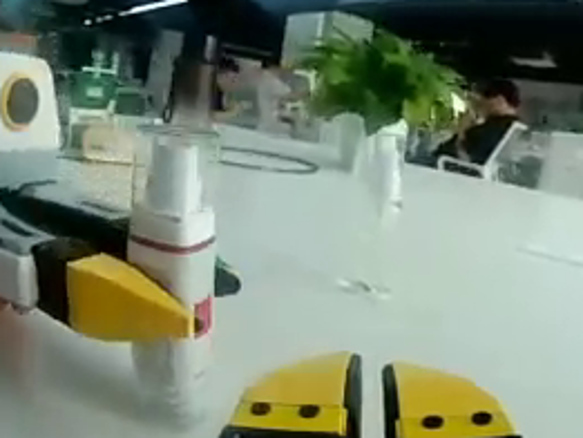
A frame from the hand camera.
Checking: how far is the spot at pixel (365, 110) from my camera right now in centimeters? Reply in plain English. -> Roughly 93.6 cm from the viewpoint.
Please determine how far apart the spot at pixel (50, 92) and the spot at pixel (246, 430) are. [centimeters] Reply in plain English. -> The distance is about 20.7 cm.
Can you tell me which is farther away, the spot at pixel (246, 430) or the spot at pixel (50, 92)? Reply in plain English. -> The spot at pixel (50, 92) is the more distant one.
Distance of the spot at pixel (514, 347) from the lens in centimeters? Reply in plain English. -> About 27.9 cm.
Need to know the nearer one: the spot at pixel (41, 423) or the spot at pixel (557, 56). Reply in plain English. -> Pretty sure it's the spot at pixel (41, 423).
